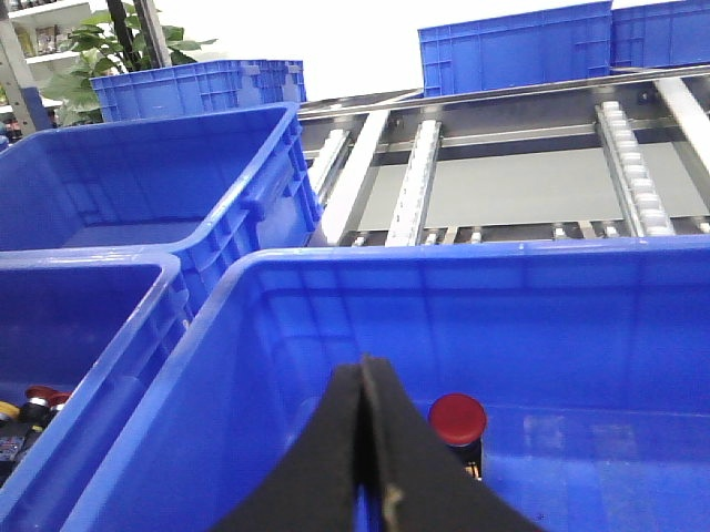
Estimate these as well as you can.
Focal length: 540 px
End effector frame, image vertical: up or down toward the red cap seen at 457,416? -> down
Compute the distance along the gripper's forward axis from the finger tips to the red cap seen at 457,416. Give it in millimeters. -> 200 mm
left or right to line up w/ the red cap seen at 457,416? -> right
